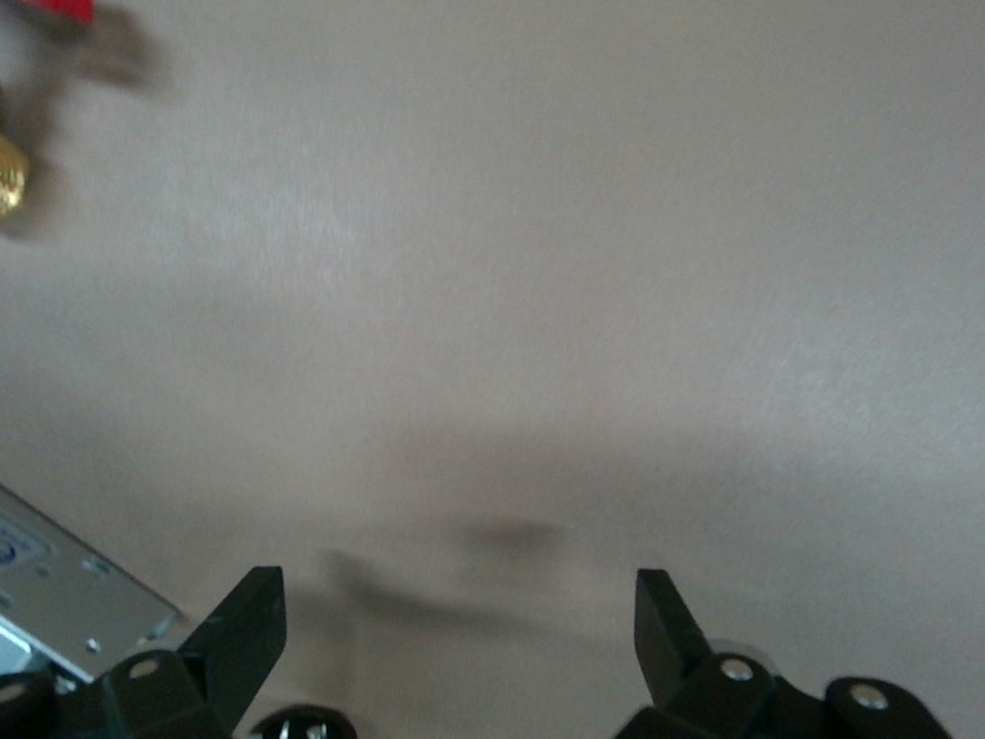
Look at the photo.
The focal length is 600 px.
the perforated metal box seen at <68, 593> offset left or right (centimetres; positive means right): -10.4
